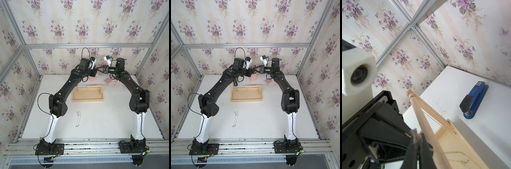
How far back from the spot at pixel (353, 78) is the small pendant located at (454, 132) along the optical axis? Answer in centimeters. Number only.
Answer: 31.7
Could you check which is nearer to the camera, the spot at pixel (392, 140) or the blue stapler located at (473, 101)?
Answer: spot at pixel (392, 140)
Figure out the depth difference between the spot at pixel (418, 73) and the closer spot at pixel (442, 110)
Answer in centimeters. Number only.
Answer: 27.8
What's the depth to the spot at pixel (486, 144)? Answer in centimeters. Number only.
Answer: 31.3
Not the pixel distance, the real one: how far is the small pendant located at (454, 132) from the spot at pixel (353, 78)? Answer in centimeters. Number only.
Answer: 40.4
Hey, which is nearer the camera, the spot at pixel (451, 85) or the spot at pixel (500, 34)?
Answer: spot at pixel (500, 34)
